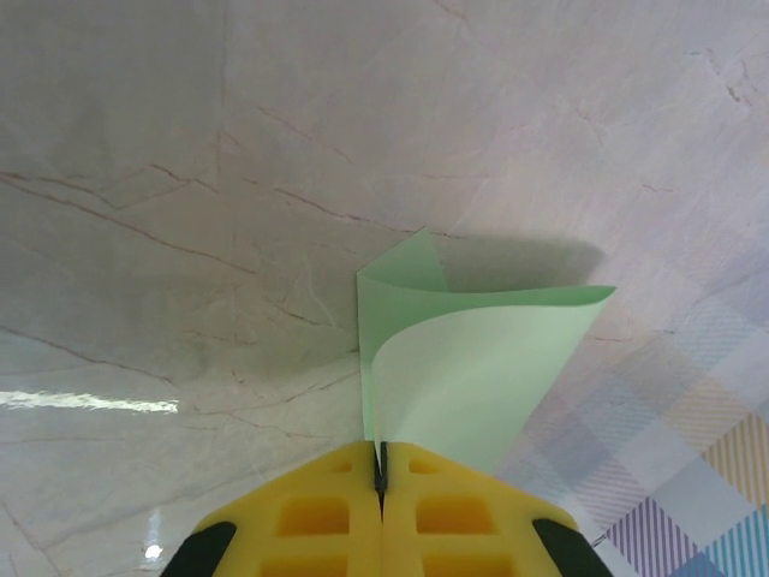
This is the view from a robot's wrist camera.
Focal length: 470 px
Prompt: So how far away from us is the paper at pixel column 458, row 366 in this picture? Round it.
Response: about 13cm

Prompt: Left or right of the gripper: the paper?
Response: right

